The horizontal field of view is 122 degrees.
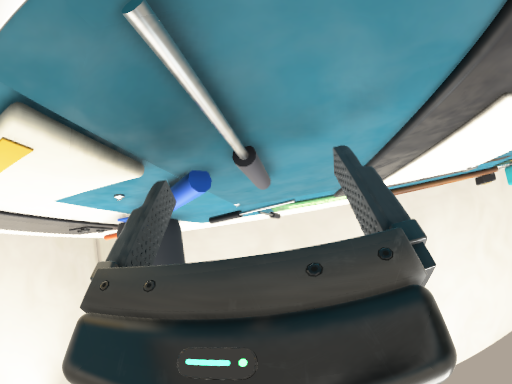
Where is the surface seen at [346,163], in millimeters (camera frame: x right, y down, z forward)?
(49, -15, 123)

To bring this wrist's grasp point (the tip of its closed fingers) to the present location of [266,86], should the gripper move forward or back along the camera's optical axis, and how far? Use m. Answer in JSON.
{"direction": "back", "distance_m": 0.050}

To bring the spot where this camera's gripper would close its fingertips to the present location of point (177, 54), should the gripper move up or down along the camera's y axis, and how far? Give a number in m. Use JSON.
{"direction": "up", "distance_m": 0.033}

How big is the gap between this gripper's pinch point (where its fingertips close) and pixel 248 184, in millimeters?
144

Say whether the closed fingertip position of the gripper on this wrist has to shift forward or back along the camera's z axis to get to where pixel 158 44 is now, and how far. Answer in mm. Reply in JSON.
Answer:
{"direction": "back", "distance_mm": 98}

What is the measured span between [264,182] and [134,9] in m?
0.20

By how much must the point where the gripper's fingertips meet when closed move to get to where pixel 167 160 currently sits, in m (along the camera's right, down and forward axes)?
(-0.063, -0.014, 0.020)

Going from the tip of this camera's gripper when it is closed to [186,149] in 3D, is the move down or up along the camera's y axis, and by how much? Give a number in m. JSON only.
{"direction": "up", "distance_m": 0.019}

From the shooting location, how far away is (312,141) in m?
0.18

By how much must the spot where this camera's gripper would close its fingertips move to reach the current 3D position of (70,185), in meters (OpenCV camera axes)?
(-0.147, 0.005, 0.001)

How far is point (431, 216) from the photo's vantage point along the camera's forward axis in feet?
4.92

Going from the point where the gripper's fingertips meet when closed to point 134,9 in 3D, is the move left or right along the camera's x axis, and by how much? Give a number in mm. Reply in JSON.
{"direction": "left", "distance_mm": 26}

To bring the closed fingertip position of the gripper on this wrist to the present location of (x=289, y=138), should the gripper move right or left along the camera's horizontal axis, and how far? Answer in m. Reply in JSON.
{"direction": "right", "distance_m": 0.029}

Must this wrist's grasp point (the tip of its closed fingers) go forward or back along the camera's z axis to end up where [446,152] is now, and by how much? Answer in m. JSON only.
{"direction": "forward", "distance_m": 0.065}

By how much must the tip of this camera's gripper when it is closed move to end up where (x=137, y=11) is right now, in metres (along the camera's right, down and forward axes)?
(-0.025, -0.035, -0.111)

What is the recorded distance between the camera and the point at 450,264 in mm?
1405

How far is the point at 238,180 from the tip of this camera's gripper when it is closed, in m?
0.12

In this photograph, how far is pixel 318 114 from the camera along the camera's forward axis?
5.44 inches
